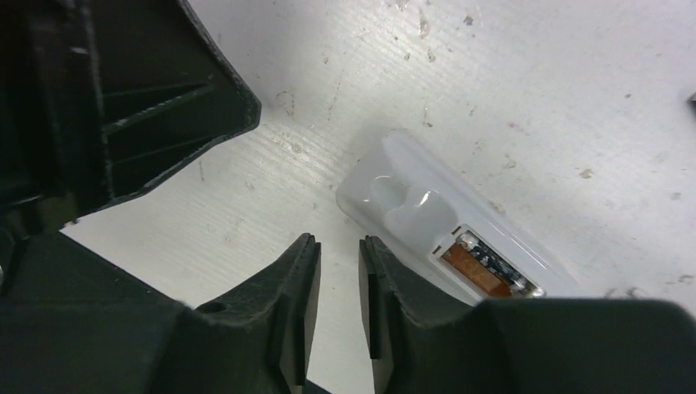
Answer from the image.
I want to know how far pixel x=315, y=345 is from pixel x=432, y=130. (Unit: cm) 14.6 centimeters
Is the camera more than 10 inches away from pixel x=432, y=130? No.
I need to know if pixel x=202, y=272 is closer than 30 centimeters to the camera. Yes.
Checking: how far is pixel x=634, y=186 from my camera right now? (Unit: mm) The camera is 173 millimeters from pixel x=634, y=186.
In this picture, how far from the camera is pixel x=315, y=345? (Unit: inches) Roughly 8.7 inches.
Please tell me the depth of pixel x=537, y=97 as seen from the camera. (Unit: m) Close to 0.168 meters.
